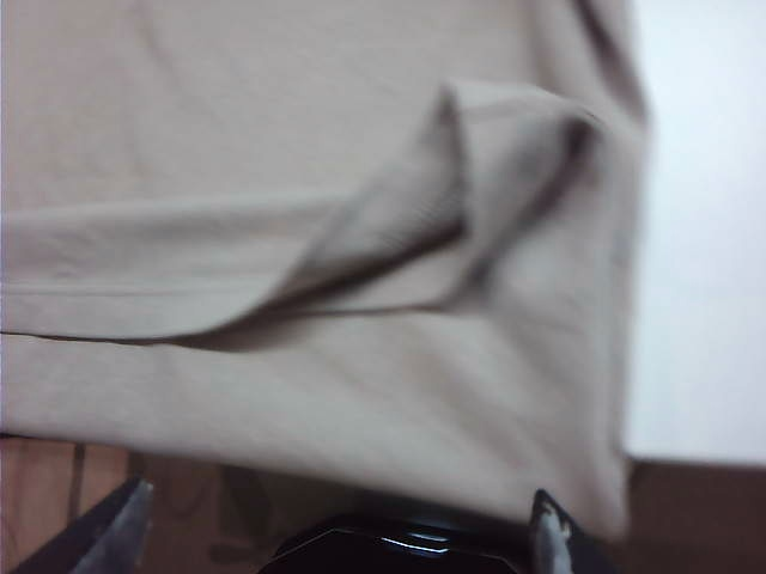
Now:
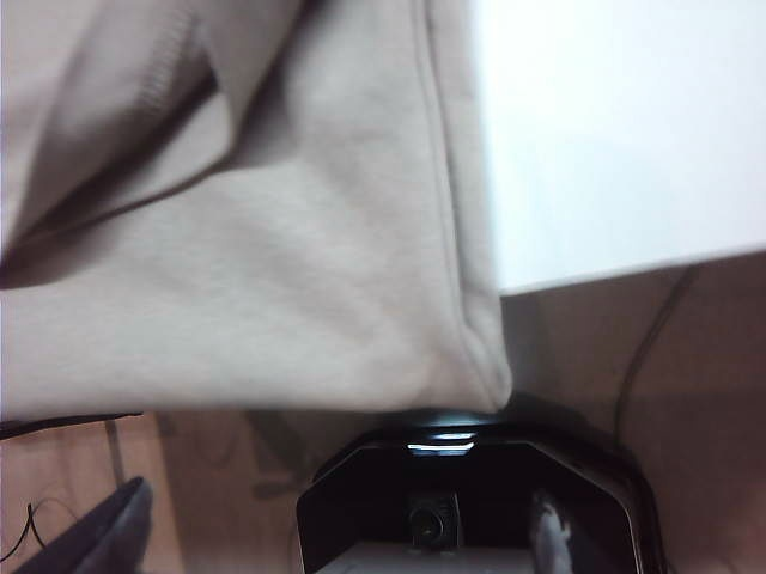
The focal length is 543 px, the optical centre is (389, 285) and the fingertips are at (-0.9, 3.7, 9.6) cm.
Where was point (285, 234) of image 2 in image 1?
[463, 370]
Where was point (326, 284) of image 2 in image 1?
[490, 415]
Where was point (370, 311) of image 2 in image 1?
[526, 445]
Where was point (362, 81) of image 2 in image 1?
[560, 287]
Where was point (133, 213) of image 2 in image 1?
[329, 320]
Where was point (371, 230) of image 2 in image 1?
[540, 387]
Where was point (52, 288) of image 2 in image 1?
[237, 357]
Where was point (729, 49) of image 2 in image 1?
out of view
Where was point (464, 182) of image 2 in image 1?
[623, 374]
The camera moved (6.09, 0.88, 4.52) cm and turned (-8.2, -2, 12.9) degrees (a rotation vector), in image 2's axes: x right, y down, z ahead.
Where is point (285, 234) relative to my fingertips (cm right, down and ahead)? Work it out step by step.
In image 1: (463, 370)
Lens distortion: small
With the camera's turn undone = (463, 370) rotated by (8.2, 2, -12.9) degrees = (490, 272)
Parallax in x = 490 - 285 = 205 px
Pixels from centre = 490 - 389 = 101 px
Depth = (focal length · move right - pixels from centre · move ahead) / parallax = (543 · 6.09 - 101 · 4.52) / 205 = (3306.87 - 456.52) / 205 = 2850.35 / 205 = 13.9 cm
Right of the camera = (x - centre x) · depth / focal length = (285 - 389) · 13.9 / 543 = -2.7 cm
Down from the camera = (y - centre y) · depth / focal length = (234 - 285) · 13.9 / 543 = -1.3 cm
Offset = (right, down, depth) - fingertips = (-2.7, -1.3, 13.9) - (-0.9, 3.7, 9.6) = (-1.8, -5.0, 4.3) cm
If I closed now, would that point be between the fingertips? no
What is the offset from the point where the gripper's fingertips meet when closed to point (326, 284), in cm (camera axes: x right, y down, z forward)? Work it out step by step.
In image 1: (490, 415)
Lens distortion: small
With the camera's turn undone = (490, 415) rotated by (8.2, 2, -12.9) degrees = (525, 309)
Parallax in x = 525 - 326 = 199 px
Pixels from centre = 525 - 389 = 136 px
Depth = (focal length · move right - pixels from centre · move ahead) / parallax = (543 · 6.09 - 136 · 4.52) / 199 = (3306.87 - 614.72) / 199 = 2692.15 / 199 = 13.5 cm
Right of the camera = (x - centre x) · depth / focal length = (326 - 389) · 13.5 / 543 = -1.6 cm
Down from the camera = (y - centre y) · depth / focal length = (284 - 285) · 13.5 / 543 = 0.0 cm
Offset = (right, down, depth) - fingertips = (-1.6, 0.0, 13.5) - (-0.9, 3.7, 9.6) = (-0.7, -3.7, 3.9) cm
If I closed now, would that point be between the fingertips? no
